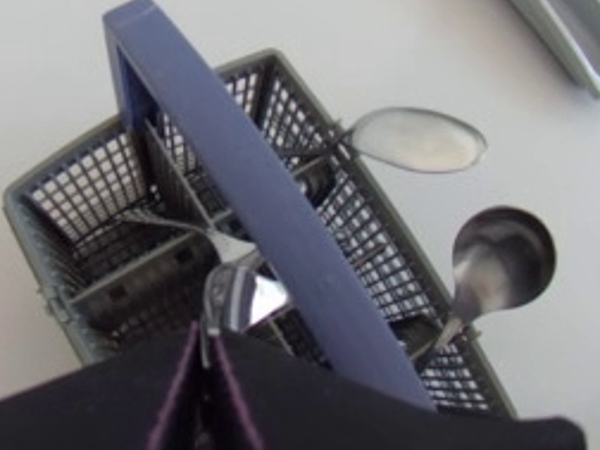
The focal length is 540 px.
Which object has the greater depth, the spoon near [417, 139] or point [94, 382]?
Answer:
spoon near [417, 139]
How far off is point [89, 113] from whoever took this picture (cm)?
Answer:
35.1
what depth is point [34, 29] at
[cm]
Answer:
36.0
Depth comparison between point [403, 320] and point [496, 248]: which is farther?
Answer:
point [403, 320]
